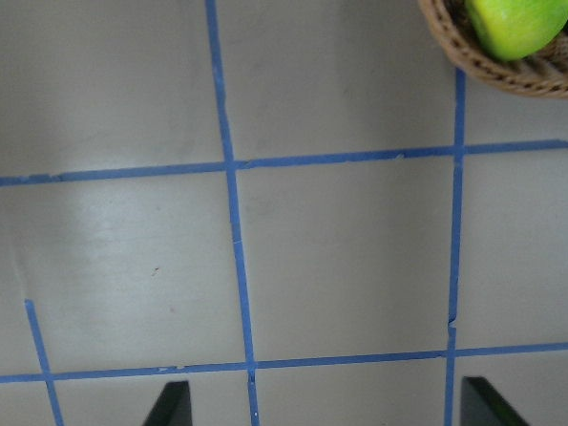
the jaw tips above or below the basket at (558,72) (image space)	below
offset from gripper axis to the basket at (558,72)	right by 22.9 cm, then up by 17.7 cm
